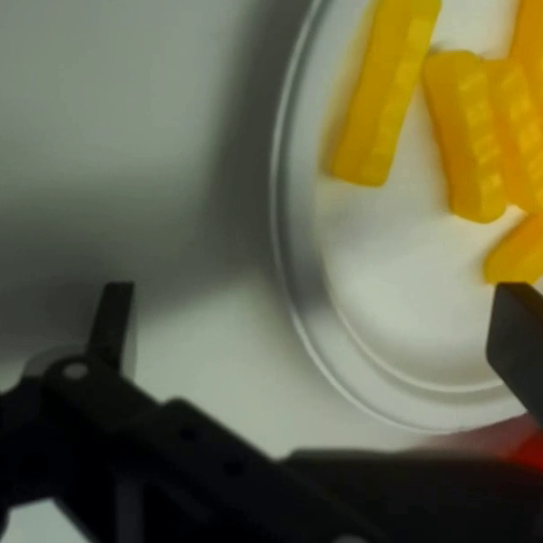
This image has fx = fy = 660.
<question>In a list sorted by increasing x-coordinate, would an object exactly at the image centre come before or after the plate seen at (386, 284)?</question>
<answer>Before.</answer>
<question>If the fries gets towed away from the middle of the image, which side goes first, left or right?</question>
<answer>Right.</answer>
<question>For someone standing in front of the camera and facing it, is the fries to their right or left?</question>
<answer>Left.</answer>
